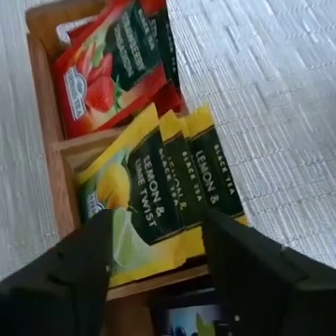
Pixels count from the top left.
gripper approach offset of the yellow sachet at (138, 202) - 3.2 cm
